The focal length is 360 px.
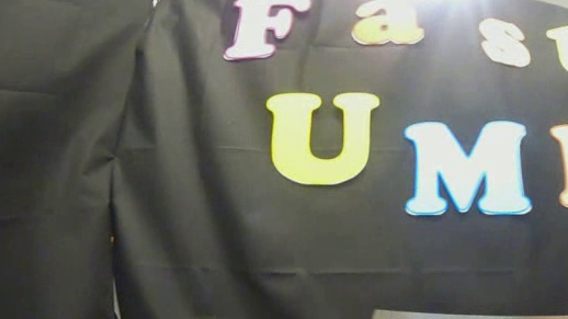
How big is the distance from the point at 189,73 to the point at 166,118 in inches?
7.38

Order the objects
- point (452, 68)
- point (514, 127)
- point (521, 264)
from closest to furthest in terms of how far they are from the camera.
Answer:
point (521, 264)
point (514, 127)
point (452, 68)

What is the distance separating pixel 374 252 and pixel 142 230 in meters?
0.681

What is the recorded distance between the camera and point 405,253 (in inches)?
35.45

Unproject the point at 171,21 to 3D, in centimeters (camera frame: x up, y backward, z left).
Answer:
(61.2, -122.3, 44.3)

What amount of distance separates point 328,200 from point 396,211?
0.193 m

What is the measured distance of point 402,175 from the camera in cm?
96.7

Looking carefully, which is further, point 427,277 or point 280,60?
point 280,60

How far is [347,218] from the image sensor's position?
965 mm

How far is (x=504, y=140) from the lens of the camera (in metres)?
0.882

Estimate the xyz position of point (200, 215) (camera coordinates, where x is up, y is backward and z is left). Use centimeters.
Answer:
(-17.3, -101.5, 24.6)

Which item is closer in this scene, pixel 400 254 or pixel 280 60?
pixel 400 254

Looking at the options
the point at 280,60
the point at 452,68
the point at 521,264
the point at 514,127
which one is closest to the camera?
the point at 521,264

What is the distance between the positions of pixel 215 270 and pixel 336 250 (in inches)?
13.90

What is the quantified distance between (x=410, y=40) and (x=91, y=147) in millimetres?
1037

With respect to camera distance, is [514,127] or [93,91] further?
[93,91]

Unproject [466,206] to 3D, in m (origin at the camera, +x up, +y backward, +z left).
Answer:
(-0.133, -0.877, -0.491)

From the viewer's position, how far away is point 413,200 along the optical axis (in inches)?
36.88

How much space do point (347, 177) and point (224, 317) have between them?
585 millimetres

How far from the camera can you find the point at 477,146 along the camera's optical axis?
90.7 centimetres

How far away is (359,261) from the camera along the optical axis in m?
0.922

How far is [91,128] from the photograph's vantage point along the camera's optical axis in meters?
0.999

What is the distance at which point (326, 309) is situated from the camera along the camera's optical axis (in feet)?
2.939
